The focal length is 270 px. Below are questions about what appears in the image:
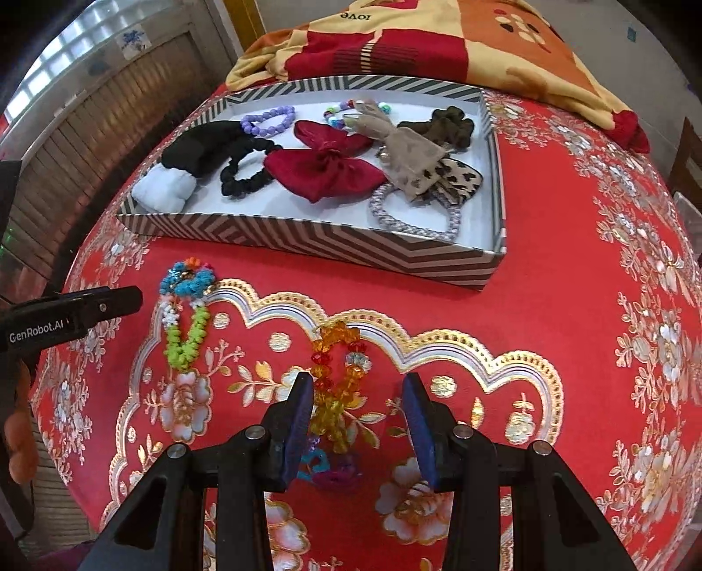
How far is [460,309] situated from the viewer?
13.8cm

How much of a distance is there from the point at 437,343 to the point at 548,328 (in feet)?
0.228

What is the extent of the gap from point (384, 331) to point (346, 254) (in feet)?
0.151

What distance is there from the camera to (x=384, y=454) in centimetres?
11.6

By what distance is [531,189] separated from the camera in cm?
16.6

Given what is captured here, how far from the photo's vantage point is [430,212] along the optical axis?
161 mm

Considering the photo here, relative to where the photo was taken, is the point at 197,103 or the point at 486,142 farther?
the point at 197,103

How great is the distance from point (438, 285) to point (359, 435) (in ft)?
0.291

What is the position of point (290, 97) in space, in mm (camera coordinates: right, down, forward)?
(-77, -263, 250)

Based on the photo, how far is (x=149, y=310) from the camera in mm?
170

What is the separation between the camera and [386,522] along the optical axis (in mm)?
102

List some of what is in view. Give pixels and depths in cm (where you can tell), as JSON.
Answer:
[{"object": "striped box", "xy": [307, 246], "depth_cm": 14.8}, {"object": "amber bead bracelet", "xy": [336, 378]}, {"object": "red worktop", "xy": [549, 308], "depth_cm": 13.0}]

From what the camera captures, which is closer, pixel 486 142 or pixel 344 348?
pixel 344 348

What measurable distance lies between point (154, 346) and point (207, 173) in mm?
167

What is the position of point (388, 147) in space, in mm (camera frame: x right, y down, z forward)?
(25, -115, 163)

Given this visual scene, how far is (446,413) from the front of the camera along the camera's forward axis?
8.8cm

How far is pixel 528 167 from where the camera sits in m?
0.176
